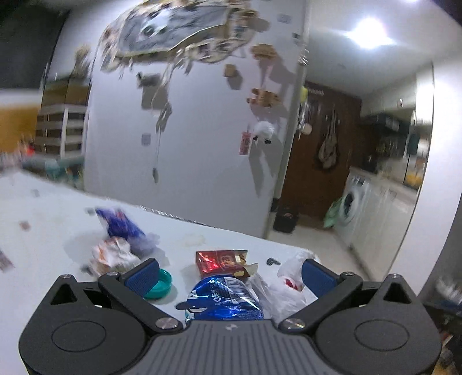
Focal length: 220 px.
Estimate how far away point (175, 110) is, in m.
0.932
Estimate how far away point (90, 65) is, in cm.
90.8
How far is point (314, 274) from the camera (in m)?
0.119
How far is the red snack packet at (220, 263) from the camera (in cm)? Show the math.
True span: about 7.9 cm
Opposite edges: (196, 264), (246, 263)
Apparent span = sqrt((246 - 196)^2 + (264 - 263)^2) = 50 px
Distance from the camera = focal length * true span / apparent span = 220 * 7.9 / 50 = 34.8 cm
